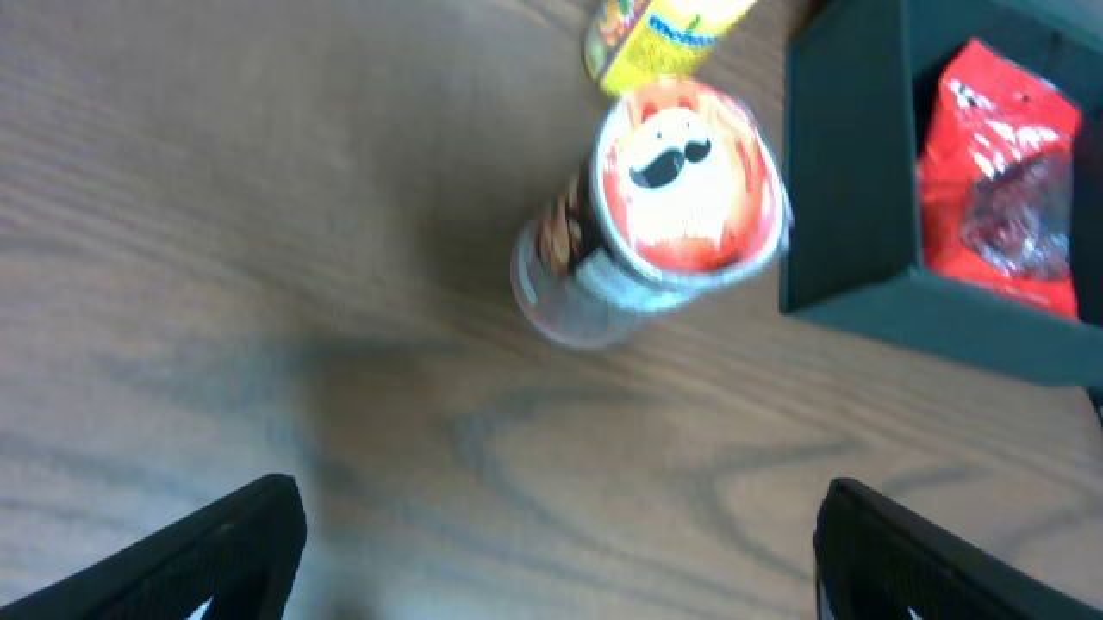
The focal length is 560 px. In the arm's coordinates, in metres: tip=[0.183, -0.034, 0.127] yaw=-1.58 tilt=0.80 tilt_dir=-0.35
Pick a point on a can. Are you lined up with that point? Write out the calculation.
Can: at (664, 224)
Where the gripper would land if lowered vertically: (436, 487)
Gap right in the image ≈ 0.051 m
Gap up in the image ≈ 0.080 m
Image right, in the arm's axes = (cos(yaw), sin(yaw)) = (cos(-1.58), sin(-1.58)) = (-0.009, -1.000)
Image up, in the arm's axes = (-sin(yaw), cos(yaw)) = (1.000, -0.009)
Move = gap right * image right + gap up * image up = 0.051 * (-0.009, -1.000) + 0.080 * (1.000, -0.009) = (0.080, -0.052) m
Target = tip + move = (0.183, -0.034) + (0.080, -0.052) = (0.263, -0.086) m
Distance to move = sqrt(0.080^2 + (-0.052)^2) = 0.095 m
Lined up (within 0.02 m)? 0.095 >= 0.02, so no
